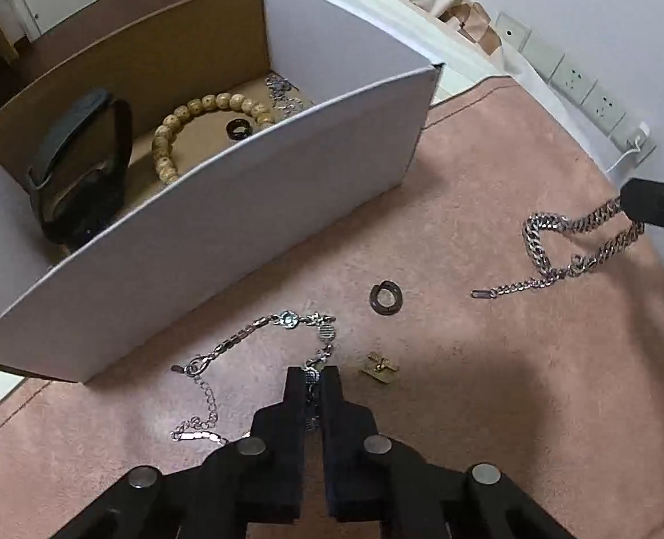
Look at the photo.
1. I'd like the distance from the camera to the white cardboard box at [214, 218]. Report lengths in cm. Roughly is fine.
10
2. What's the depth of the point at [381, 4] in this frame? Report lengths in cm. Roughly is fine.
24
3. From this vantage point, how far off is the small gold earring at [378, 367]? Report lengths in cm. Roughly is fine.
13
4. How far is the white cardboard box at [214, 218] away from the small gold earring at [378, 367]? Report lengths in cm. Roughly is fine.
8
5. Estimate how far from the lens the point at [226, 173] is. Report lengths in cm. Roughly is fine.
8
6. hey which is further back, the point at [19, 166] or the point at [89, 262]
point at [19, 166]
